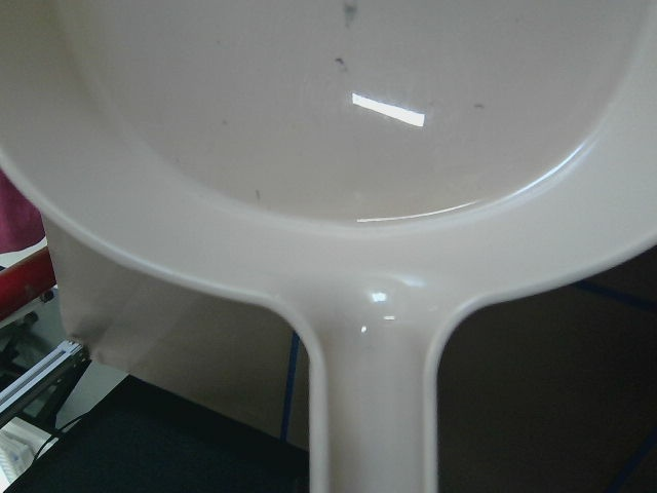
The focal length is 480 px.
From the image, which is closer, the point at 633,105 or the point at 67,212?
the point at 67,212

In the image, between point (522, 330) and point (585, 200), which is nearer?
point (585, 200)

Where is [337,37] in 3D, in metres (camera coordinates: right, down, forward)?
(0.003, -0.072, 0.162)

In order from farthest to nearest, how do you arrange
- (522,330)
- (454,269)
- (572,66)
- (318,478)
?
(522,330) → (572,66) → (454,269) → (318,478)

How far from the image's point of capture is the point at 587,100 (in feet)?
0.523

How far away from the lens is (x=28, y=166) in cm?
13.0

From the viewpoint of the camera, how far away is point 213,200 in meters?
0.169

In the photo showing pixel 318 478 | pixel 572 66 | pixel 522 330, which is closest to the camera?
pixel 318 478

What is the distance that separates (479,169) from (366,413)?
0.095 m

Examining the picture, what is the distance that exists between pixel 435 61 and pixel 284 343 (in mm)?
494

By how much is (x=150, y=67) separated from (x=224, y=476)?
2.224 ft

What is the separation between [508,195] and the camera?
16.4 cm

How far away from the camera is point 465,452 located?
1.889 feet

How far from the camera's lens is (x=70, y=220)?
12.6 cm

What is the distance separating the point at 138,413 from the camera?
0.792m

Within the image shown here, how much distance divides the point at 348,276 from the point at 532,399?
44.9cm

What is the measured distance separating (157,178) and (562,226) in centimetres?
13.2

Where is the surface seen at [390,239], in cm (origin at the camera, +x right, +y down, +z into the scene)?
(2.0, -0.3, 15.9)

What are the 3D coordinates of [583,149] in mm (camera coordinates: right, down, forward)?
(85, -33, 159)

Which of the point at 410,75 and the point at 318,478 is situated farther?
the point at 410,75

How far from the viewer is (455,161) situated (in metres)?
0.166

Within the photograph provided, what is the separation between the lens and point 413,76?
163 mm

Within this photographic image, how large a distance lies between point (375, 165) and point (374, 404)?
3.34 inches
